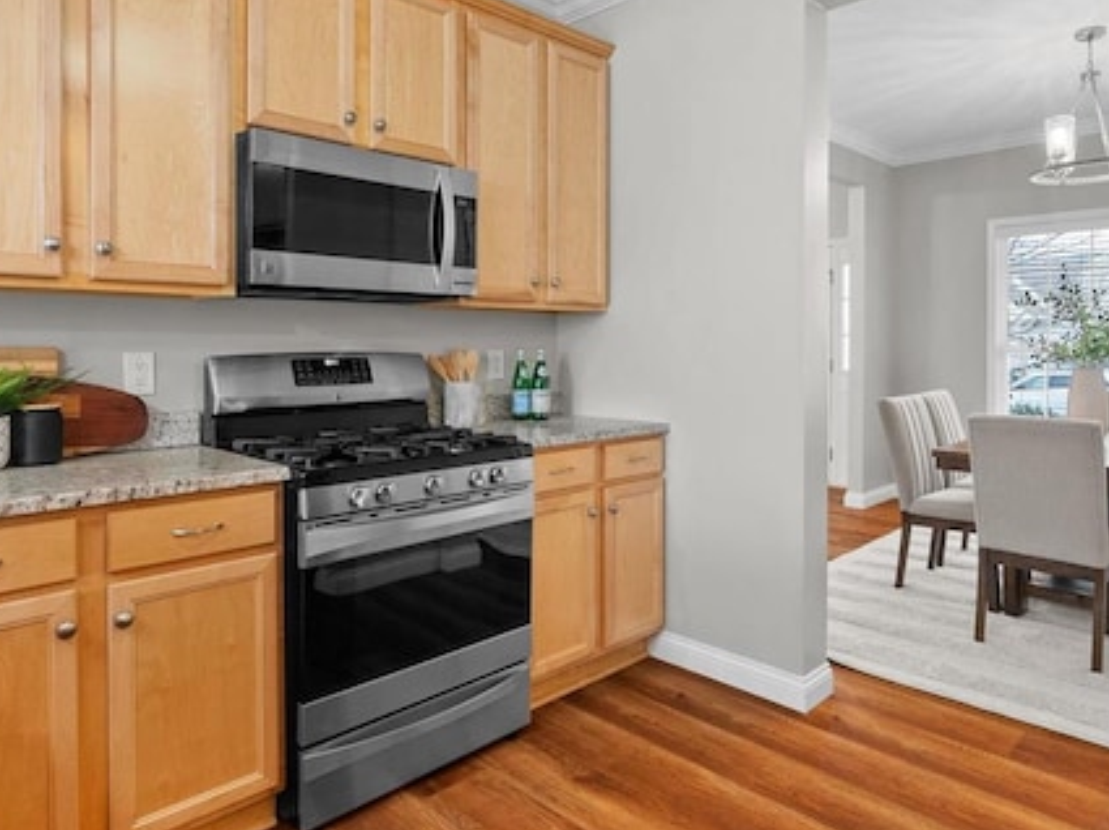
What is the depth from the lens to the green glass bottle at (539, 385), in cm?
321.3
